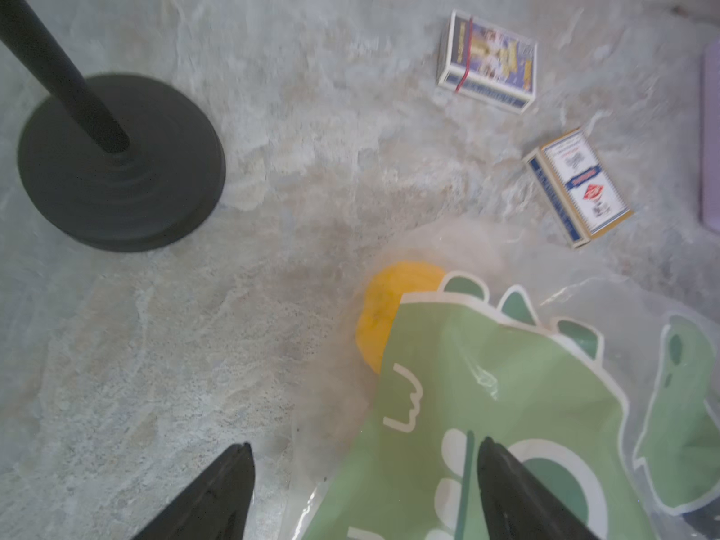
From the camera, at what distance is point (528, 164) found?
26.7 cm

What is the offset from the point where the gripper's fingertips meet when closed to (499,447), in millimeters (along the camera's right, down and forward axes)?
(37, -7, -11)

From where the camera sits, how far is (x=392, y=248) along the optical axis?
0.748 ft

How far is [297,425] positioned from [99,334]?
0.13 metres

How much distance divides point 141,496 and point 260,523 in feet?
0.22

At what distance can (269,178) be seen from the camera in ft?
0.73

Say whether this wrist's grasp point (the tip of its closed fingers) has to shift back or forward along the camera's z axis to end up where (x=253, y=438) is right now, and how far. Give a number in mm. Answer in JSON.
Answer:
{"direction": "forward", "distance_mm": 89}

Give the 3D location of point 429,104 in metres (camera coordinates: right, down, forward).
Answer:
(0.061, -0.134, 0.264)

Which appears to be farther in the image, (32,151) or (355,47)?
(355,47)

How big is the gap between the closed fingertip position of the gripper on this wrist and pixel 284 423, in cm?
11.2

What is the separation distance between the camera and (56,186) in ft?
0.61

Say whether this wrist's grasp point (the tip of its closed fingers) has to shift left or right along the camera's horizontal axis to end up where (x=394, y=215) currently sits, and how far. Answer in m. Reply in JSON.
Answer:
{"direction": "right", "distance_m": 0.024}

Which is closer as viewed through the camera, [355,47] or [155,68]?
[155,68]

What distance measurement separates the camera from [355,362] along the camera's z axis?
20.4 centimetres

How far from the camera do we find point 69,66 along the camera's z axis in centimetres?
14.5

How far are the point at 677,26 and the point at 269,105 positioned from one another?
48.9 centimetres

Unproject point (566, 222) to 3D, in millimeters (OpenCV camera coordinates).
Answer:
(182, -39, 261)

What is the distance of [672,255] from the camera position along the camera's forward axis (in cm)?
28.0

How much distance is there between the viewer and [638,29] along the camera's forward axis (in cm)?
34.2

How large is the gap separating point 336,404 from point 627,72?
432 millimetres

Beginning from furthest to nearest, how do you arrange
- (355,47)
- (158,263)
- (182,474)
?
(355,47) → (158,263) → (182,474)

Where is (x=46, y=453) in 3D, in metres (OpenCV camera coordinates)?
(-0.169, 0.093, 0.163)

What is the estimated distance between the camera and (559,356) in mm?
137

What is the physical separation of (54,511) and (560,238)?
381mm

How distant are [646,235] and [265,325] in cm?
35.1

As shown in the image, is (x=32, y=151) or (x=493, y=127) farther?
(x=493, y=127)

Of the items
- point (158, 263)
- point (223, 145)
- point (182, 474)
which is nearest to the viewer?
point (182, 474)
